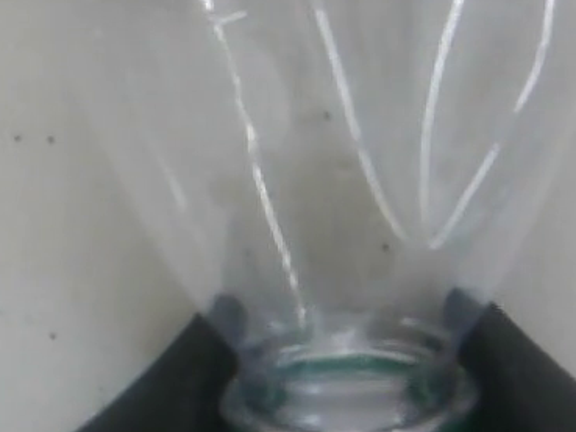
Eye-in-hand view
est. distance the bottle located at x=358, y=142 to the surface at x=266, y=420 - 52 millimetres
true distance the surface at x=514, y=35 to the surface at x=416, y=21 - 17 millimetres
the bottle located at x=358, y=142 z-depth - 133 millimetres
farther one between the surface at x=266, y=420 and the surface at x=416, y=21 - the surface at x=416, y=21
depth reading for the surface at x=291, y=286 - 136 millimetres
